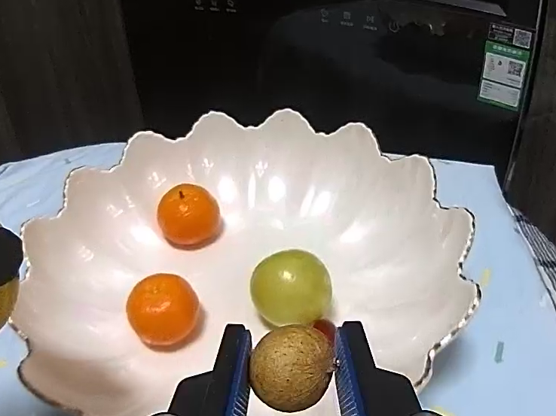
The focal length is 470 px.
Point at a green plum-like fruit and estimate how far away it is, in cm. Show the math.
Location: (291, 282)
Endpoints: (250, 289), (330, 285)
Size in the image = sqrt((330 - 250)**2 + (289 - 285)**2) = 80 px
True size ~ 4.8 cm
Depth = focal length * true size / size in the image = 470 * 4.8 / 80 = 28.2 cm
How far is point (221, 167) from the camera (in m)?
0.37
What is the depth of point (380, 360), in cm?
24.9
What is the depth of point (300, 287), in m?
0.26
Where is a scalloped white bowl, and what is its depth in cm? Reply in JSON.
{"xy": [286, 183], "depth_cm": 37.0}
